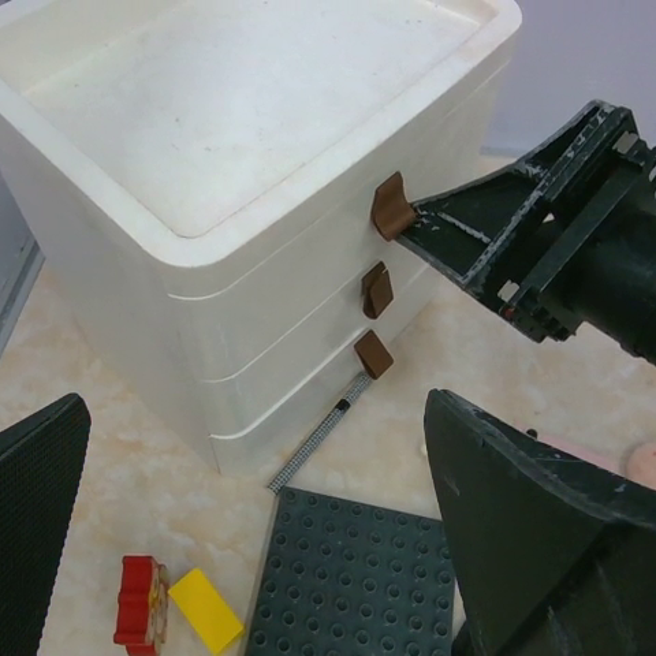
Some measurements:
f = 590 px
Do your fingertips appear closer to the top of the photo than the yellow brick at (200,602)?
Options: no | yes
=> yes
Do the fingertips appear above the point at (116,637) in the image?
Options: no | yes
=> yes
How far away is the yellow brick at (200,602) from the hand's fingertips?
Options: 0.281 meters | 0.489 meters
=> 0.281 meters
